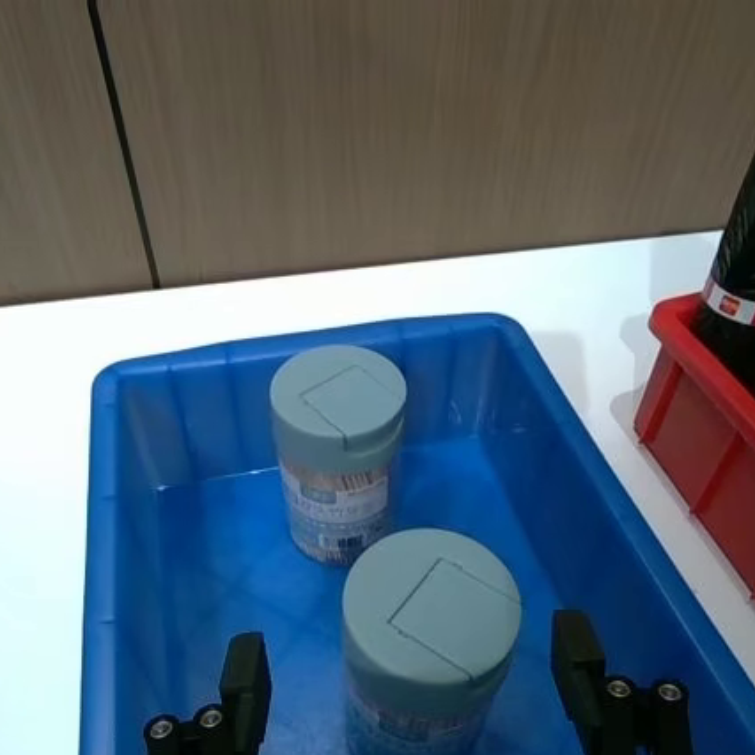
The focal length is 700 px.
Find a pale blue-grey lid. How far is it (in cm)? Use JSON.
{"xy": [431, 603], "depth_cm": 18.3}
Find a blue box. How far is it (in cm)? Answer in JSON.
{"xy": [194, 562], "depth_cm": 28.2}
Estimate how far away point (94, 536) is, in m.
0.21
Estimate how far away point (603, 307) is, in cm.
43.8
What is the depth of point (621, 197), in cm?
47.7
